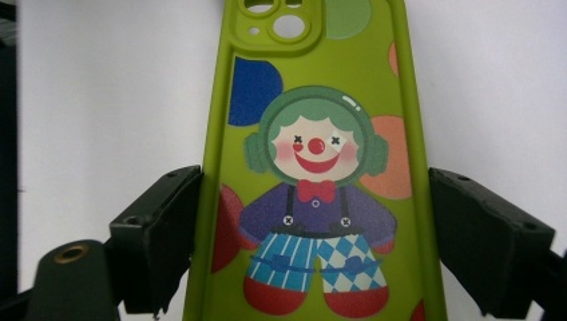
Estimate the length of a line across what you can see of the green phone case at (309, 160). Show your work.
Actual span ≈ 6.7 cm
Opposite edges: (205, 160), (425, 160)
Span in the image = 425 - 205 = 220 px
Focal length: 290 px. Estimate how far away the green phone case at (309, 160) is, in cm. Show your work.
Distance from the camera = focal length · actual span / span in the image = 290 · 6.7 / 220 = 8.8 cm
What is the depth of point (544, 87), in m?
0.180
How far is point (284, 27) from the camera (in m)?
0.104
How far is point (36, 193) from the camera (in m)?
0.168
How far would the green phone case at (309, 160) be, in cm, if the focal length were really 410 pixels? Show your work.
Distance from the camera = focal length · actual span / span in the image = 410 · 6.7 / 220 = 12.5 cm
